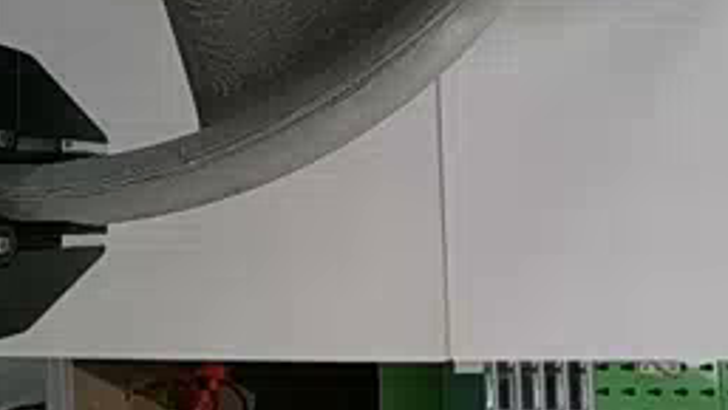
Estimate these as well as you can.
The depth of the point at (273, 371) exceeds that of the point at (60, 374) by 541 mm.
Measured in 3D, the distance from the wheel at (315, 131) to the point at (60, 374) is 785 mm.
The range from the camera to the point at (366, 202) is 438 mm.
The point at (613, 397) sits 1233 mm from the camera.
